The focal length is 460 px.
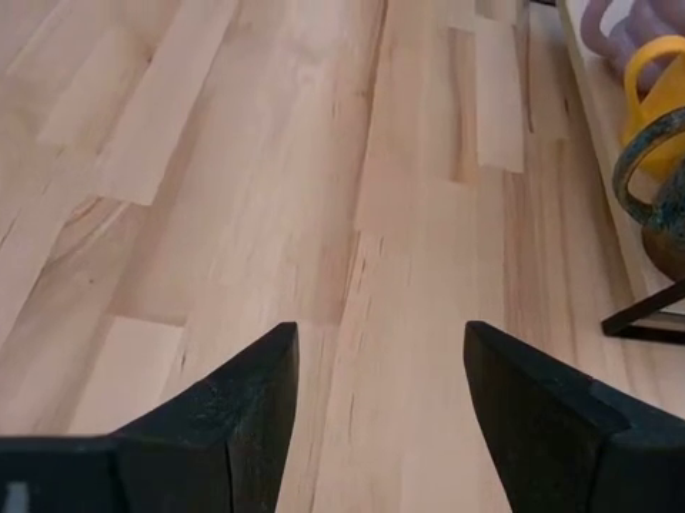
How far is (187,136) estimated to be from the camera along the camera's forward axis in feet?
1.128

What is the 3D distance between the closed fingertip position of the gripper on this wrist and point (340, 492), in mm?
177

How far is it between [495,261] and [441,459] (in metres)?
0.146

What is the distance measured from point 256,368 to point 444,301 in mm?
251

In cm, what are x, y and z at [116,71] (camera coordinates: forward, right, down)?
(36.0, -17.6, -14.4)

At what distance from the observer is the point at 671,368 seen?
0.322 metres

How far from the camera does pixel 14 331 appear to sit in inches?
10.15

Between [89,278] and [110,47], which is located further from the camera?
[110,47]

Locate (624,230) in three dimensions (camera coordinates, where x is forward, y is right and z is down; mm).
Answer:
(325, 199, -19)

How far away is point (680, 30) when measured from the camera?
1.087ft

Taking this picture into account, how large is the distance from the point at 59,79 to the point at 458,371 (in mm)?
358

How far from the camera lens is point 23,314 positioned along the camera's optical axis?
0.263 metres

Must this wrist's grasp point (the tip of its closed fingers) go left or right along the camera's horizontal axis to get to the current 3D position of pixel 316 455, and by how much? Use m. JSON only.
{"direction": "left", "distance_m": 0.025}

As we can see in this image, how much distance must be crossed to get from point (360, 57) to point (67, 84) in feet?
0.786

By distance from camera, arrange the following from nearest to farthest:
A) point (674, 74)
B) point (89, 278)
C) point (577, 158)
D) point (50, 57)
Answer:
point (89, 278) < point (674, 74) < point (50, 57) < point (577, 158)

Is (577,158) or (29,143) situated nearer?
(29,143)

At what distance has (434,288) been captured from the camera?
0.319m

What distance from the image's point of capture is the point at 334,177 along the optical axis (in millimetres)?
349

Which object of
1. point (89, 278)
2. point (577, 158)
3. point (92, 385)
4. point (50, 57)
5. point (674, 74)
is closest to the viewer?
point (92, 385)

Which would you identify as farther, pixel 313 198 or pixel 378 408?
pixel 313 198

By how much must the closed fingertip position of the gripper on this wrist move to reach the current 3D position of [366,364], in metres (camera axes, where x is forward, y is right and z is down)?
(0.176, 0.004, 0.047)

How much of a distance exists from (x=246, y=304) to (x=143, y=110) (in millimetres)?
176

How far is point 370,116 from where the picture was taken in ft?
1.269

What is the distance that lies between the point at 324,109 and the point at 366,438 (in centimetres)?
25.5

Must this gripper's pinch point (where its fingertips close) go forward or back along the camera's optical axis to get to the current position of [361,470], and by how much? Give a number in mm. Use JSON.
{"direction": "forward", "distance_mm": 146}

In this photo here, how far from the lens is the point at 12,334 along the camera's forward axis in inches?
10.11

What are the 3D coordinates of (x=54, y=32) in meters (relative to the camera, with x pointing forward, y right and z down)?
(0.369, -0.230, -0.180)
